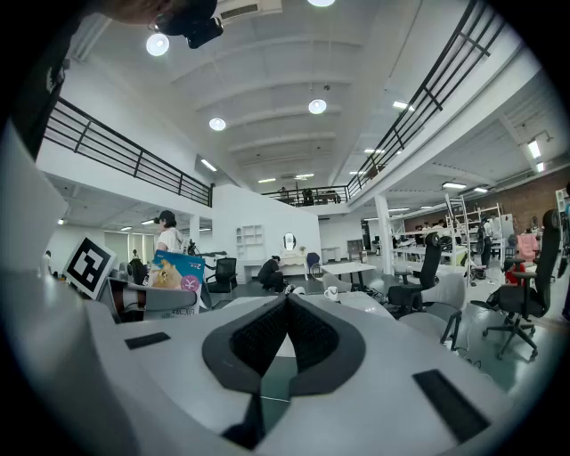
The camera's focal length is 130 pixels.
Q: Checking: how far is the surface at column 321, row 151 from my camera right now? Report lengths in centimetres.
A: 697.3 cm
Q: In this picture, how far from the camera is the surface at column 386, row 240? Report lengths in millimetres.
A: 3321 mm
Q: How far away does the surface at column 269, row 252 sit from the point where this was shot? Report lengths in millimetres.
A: 4522 mm
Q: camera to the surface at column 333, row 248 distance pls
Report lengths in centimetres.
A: 685.3 cm
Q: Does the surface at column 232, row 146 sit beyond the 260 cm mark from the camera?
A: Yep
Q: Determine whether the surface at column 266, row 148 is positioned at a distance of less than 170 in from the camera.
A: Nope
